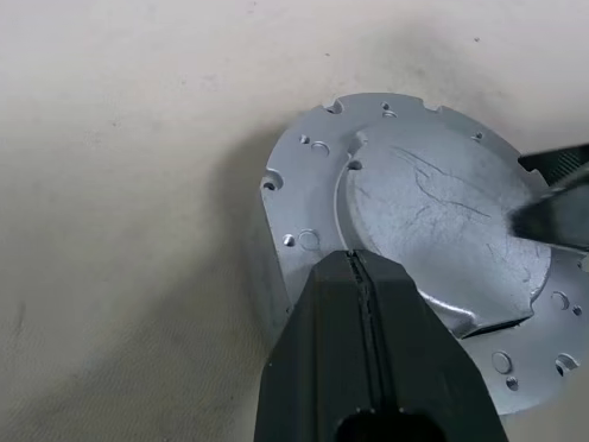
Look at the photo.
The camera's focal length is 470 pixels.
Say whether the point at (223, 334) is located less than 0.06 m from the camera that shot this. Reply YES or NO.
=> NO
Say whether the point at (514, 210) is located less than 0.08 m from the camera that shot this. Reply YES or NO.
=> NO
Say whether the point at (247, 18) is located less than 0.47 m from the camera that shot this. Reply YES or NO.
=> YES
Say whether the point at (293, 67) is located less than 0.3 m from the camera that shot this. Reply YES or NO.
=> YES
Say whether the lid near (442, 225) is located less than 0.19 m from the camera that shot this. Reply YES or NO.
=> YES
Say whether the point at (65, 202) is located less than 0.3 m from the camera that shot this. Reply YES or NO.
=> YES
